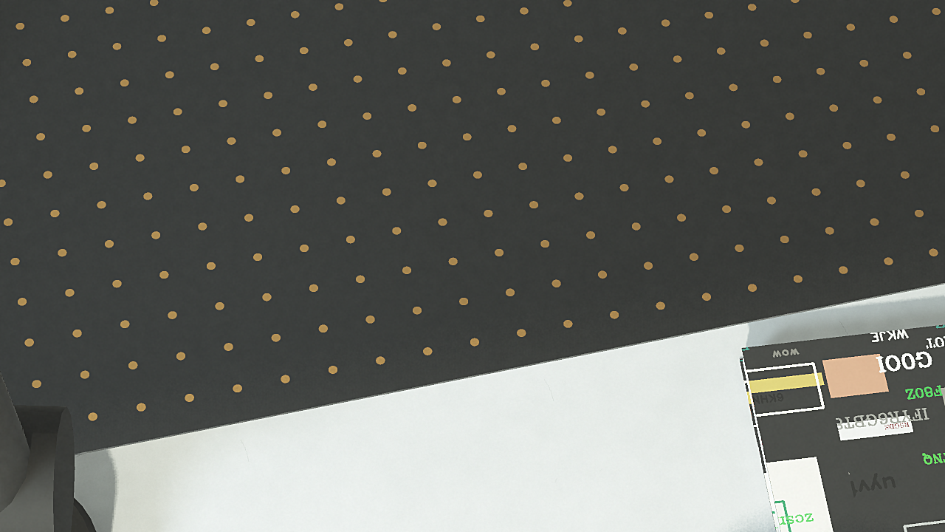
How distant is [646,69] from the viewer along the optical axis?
2.77 m

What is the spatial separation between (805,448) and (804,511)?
4.0 centimetres

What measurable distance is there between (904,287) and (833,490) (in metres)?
1.06

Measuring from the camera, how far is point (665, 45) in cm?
278.7

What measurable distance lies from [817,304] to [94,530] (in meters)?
1.20

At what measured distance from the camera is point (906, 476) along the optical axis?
1.62 m

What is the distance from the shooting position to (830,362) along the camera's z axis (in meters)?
1.65

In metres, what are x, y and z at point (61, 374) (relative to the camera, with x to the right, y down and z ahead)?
(-0.373, 0.099, 2.589)

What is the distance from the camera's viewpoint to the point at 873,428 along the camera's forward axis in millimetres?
1631

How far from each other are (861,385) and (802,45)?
46.58 inches

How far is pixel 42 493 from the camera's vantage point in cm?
144.0

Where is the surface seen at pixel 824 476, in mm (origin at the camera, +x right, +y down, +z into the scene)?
(199, 119, 1615)

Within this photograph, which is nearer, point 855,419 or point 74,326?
point 855,419

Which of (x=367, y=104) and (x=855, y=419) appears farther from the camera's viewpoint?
(x=367, y=104)

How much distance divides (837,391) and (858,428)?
0.084ft

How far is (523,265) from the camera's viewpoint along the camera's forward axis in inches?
104.57

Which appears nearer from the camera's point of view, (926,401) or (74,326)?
(926,401)

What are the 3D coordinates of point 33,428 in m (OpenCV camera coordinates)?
(-0.224, 0.083, 1.455)

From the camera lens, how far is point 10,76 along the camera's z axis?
2756mm

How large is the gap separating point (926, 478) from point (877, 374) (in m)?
0.07

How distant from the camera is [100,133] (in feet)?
8.94
